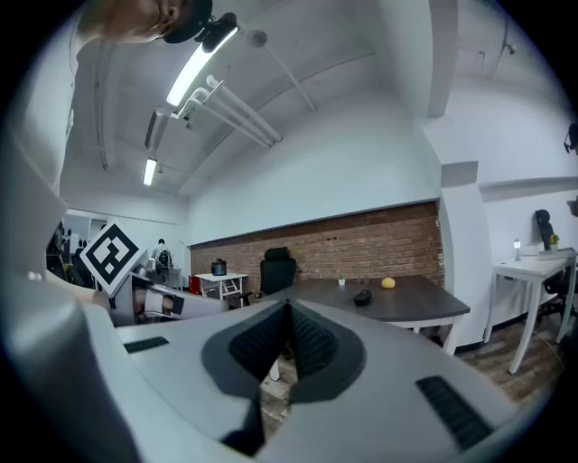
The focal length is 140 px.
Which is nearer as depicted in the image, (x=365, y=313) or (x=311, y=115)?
(x=365, y=313)

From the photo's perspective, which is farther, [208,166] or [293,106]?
[208,166]

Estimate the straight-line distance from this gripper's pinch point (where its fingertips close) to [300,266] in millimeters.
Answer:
1563

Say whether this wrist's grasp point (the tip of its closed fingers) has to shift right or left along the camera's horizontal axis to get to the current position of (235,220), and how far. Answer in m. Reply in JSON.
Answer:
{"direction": "left", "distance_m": 0.952}

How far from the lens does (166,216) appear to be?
3231 mm

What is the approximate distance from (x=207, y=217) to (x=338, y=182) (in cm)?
289.6

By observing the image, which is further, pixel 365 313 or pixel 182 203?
pixel 182 203

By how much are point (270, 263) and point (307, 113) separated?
2.261 meters

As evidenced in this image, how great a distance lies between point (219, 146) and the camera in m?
2.204

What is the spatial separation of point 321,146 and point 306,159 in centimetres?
24.6

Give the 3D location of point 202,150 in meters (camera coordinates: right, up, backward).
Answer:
(-1.865, 1.737, -2.306)

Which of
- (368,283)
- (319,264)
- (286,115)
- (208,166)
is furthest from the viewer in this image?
(208,166)

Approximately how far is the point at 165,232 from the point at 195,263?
132.2 cm

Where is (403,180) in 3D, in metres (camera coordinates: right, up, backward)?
(1.029, 0.483, -0.993)

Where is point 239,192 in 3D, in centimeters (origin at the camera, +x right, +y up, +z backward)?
(-90.2, 71.5, -223.9)

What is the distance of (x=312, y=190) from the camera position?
1.492m

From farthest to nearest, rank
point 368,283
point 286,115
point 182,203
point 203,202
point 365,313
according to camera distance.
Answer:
point 182,203
point 203,202
point 286,115
point 368,283
point 365,313

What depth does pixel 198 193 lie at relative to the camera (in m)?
3.426

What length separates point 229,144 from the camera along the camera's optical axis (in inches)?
86.61

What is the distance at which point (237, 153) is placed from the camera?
2.472m

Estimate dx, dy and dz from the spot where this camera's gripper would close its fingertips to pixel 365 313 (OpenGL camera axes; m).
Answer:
(0.365, -0.336, -0.446)

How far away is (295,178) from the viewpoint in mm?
1630

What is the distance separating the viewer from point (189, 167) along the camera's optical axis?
8.831 feet

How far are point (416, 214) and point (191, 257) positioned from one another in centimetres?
511.0

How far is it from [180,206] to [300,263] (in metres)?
4.353

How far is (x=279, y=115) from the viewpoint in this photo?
5.737 ft

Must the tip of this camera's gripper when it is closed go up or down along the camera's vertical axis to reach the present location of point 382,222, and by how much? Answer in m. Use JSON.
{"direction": "up", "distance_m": 0.152}
